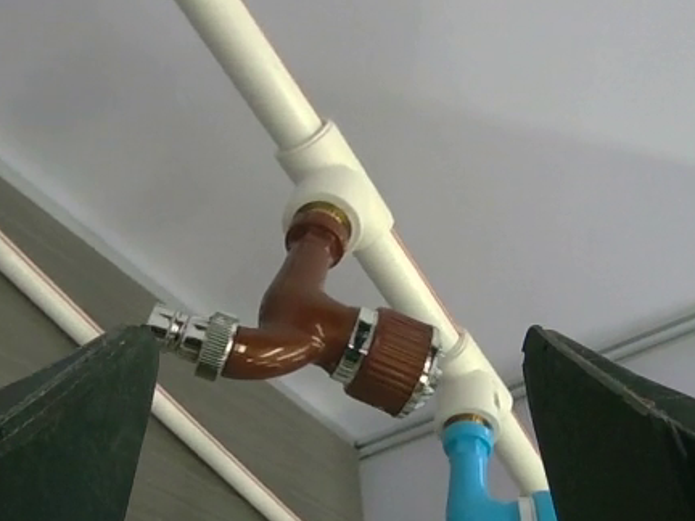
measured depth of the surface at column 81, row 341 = 63 cm
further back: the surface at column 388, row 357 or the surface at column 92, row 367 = the surface at column 388, row 357
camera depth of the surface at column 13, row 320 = 58 cm
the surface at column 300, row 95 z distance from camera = 30 cm
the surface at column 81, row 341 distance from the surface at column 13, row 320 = 7 cm
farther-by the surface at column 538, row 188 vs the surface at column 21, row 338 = 18 cm
